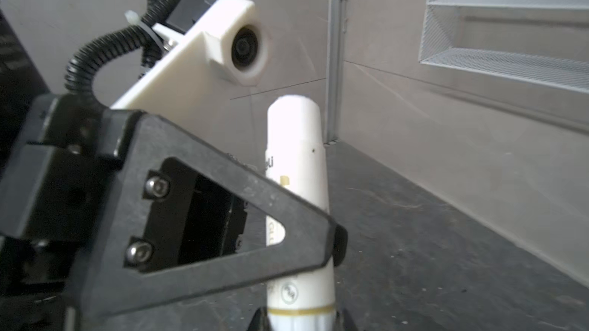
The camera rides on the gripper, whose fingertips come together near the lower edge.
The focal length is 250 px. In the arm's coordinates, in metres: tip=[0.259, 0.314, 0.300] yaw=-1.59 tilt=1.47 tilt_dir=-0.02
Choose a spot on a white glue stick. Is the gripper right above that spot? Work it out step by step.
White glue stick: pixel (302, 296)
Where the gripper would land: (302, 320)
Error right in the picture ≈ 0.000 m
Error up in the picture ≈ -0.003 m
Picture right, in the arm's axes = (cos(yaw), sin(yaw)) = (cos(-1.59), sin(-1.59)) = (-0.019, -1.000)
Picture up, in the arm's axes = (-sin(yaw), cos(yaw)) = (1.000, -0.019)
Move = error right × picture right + error up × picture up = 0.000 × (-0.019, -1.000) + (-0.003) × (1.000, -0.019) = (-0.003, 0.000) m
New position = tip + move = (0.259, 0.314) + (-0.003, 0.000) = (0.256, 0.314) m
Distance to move = √((-0.003)² + 0.000²) = 0.003 m
Lined up (within 0.02 m)? 0.003 < 0.02, so yes
